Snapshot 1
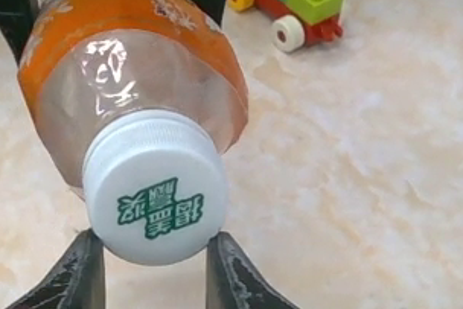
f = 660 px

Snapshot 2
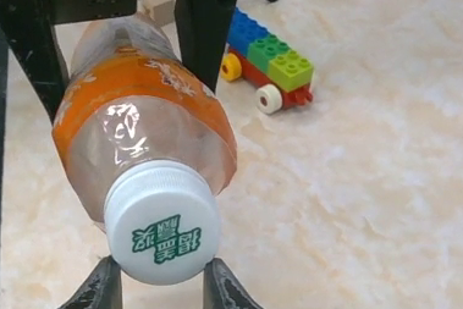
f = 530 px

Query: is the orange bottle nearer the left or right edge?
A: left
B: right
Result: A
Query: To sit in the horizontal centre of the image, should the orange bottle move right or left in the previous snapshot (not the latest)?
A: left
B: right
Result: B
